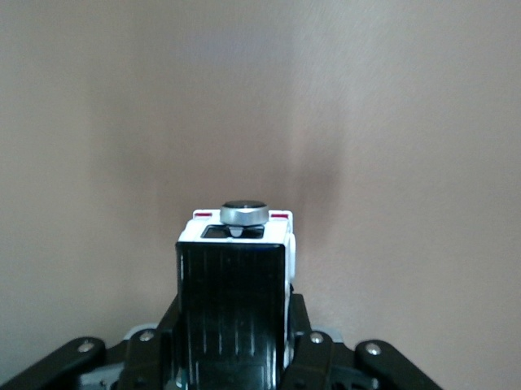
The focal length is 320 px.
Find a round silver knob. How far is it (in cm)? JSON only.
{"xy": [238, 213], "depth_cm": 13.1}
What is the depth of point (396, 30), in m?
0.17
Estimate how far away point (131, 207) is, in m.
0.19
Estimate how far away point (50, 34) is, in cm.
17.9
